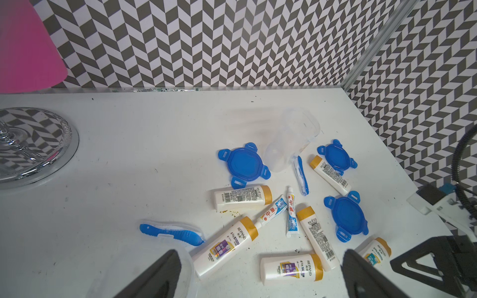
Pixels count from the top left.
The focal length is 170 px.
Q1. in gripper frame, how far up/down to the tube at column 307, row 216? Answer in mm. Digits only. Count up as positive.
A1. -182

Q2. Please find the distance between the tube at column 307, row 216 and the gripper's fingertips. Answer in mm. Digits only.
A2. 304

